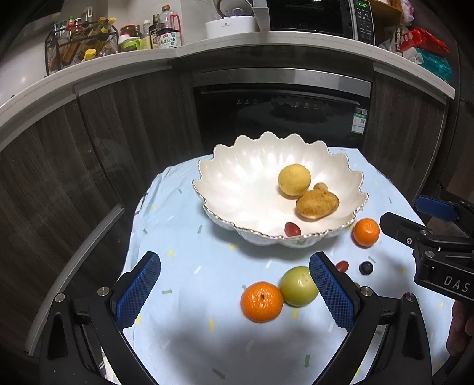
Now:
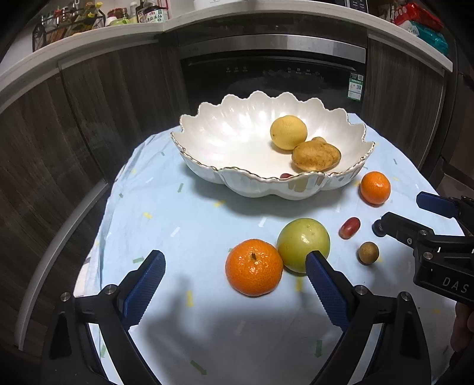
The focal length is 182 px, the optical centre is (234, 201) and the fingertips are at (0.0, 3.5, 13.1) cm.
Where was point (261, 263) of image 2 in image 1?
[268, 301]
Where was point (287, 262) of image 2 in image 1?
[287, 299]
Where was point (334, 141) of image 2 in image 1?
[334, 186]
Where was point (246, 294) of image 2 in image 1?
[256, 321]
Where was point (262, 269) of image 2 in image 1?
[268, 305]
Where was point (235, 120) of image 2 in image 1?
[247, 163]
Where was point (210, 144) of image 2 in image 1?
[225, 187]
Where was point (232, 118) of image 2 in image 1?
[244, 161]
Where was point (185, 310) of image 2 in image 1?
[207, 333]
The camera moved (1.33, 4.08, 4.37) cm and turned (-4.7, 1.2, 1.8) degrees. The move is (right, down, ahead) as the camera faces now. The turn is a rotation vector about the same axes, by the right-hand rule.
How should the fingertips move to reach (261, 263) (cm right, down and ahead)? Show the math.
Match in image 1: (268, 301)
Lens distortion: too large to triangulate
Depth ≈ 12.6 cm
Right of the camera ≈ 2.0 cm
Down from the camera ≈ 4.5 cm
Offset = (right, down, depth) - fingertips = (2.0, 4.5, 12.6) - (0.0, 3.5, 13.1) = (2.0, 1.0, -0.5) cm
Is that point where the fingertips would close? yes
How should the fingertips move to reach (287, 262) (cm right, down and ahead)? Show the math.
Match in image 1: (287, 299)
Lens distortion: too large to triangulate
Depth ≈ 13.8 cm
Right of the camera ≈ 4.3 cm
Down from the camera ≈ 5.0 cm
Offset = (right, down, depth) - fingertips = (4.3, 5.0, 13.8) - (0.0, 3.5, 13.1) = (4.3, 1.5, 0.7) cm
Is that point where the fingertips would close? maybe
